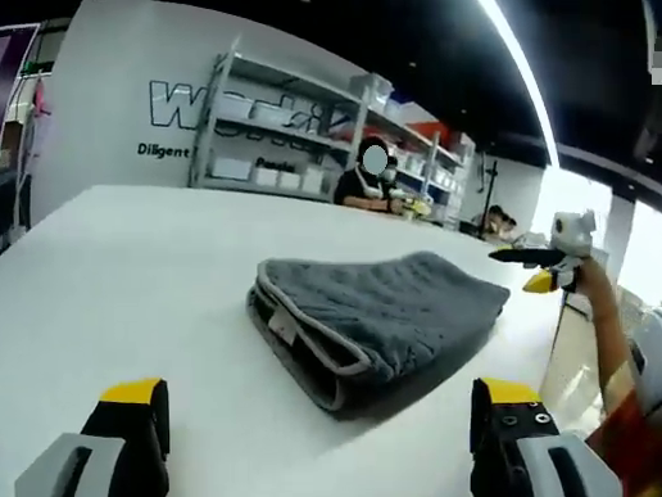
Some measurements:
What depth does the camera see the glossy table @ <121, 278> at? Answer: 23 centimeters
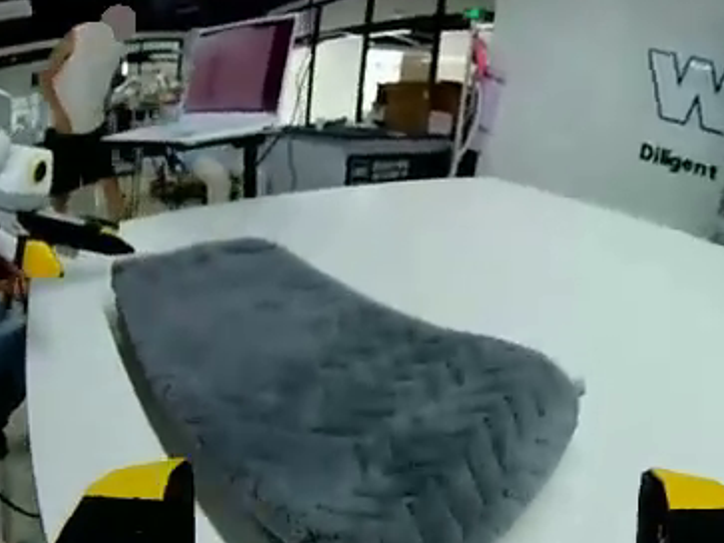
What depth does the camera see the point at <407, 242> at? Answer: 57 centimeters
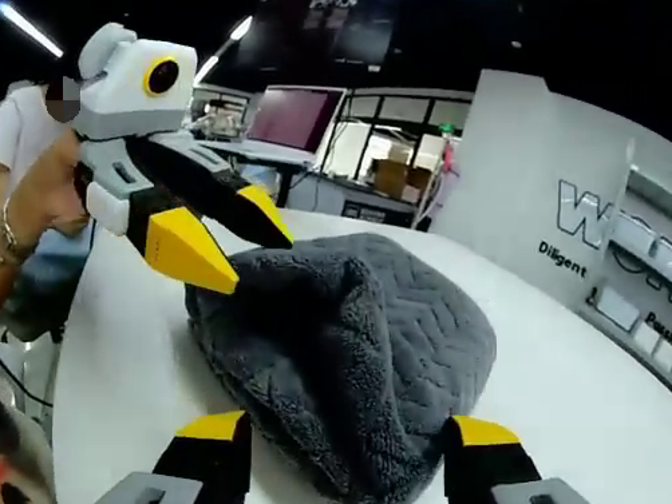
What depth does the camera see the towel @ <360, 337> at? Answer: 11 centimeters
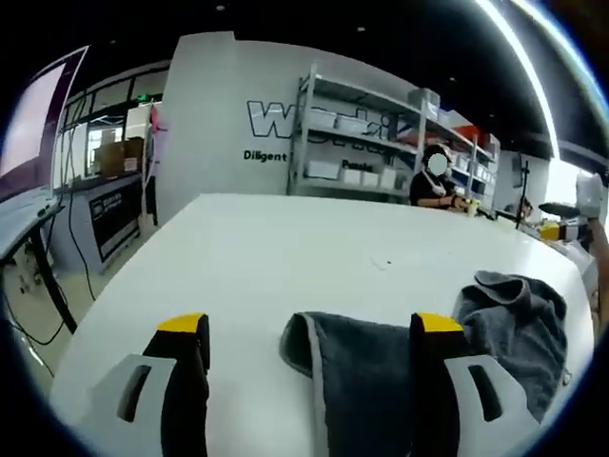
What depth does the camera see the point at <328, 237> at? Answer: 45 centimeters
